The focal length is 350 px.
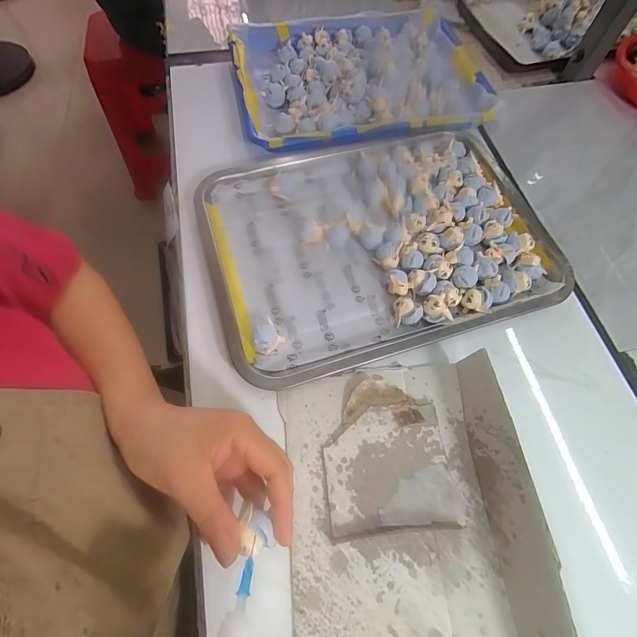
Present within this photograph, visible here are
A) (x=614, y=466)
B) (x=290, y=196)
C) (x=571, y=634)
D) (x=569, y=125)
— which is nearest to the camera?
(x=571, y=634)

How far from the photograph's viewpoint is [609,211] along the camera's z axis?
1.400 feet

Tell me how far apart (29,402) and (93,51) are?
128.7cm

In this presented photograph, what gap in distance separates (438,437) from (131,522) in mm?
234

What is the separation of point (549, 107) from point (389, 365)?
484mm

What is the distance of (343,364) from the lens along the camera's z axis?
30.6cm

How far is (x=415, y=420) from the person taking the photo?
30.1cm

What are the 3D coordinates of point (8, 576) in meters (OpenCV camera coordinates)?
(-0.126, 0.105, 0.141)

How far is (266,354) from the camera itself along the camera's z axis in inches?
12.42

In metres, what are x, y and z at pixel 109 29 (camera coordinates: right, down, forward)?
(-0.619, -0.854, 1.026)

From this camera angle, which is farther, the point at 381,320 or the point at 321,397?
the point at 381,320

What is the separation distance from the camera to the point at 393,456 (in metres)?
0.290

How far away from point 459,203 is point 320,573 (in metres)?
0.376

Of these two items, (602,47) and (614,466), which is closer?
(614,466)

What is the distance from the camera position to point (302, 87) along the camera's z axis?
0.455 m

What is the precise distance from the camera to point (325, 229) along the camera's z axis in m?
0.370

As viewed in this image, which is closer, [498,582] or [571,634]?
[571,634]

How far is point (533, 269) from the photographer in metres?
0.360

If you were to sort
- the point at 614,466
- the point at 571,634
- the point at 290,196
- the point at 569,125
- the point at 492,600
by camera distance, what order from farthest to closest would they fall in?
1. the point at 569,125
2. the point at 290,196
3. the point at 614,466
4. the point at 492,600
5. the point at 571,634

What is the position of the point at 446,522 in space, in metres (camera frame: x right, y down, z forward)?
(0.098, 0.156, 0.267)

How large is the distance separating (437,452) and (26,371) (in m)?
0.295

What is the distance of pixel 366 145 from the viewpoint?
42.1 centimetres

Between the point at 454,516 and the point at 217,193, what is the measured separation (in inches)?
15.17
